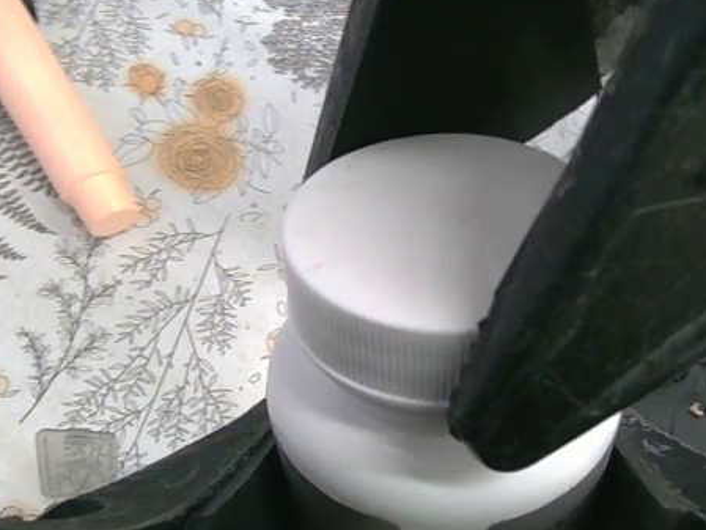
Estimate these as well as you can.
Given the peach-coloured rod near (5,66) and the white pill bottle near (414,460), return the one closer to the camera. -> the white pill bottle
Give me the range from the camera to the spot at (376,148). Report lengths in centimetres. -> approx. 9.0 centimetres
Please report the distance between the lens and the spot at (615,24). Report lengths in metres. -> approx. 0.100 metres
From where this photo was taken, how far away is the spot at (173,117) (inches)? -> approx. 15.6 inches
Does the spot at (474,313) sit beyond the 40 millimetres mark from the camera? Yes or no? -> yes
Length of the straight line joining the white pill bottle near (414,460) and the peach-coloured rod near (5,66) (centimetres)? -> approx. 34.6 centimetres
